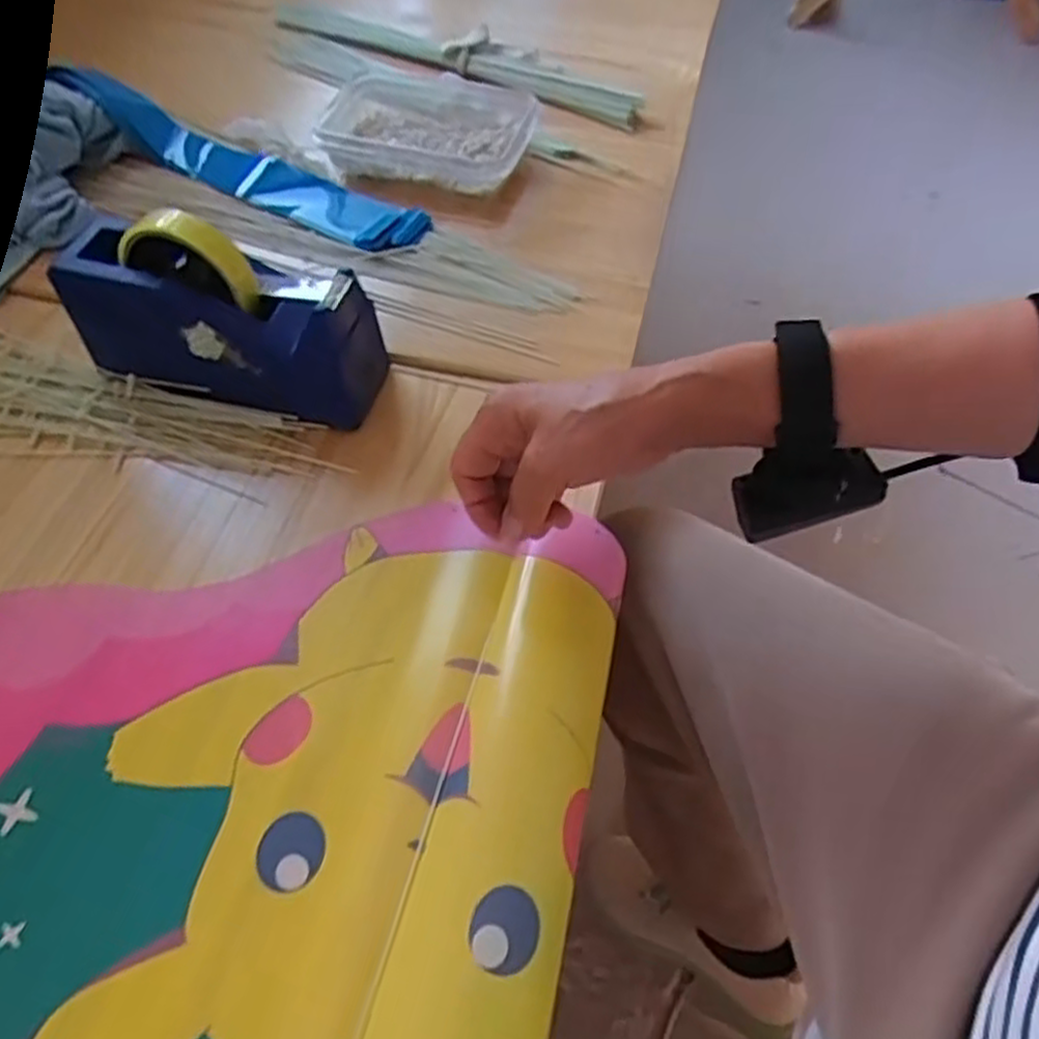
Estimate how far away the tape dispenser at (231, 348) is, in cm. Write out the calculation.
Endpoints: (48, 278), (388, 362)
Physical size: about 23.6 cm
Size in the image = sqrt((388 - 48)^2 + (362 - 278)^2) = 350 px
Focal length: about 800 px
Depth = focal length * physical size / size in the image = 800 * 23.6 / 350 = 53.9 cm
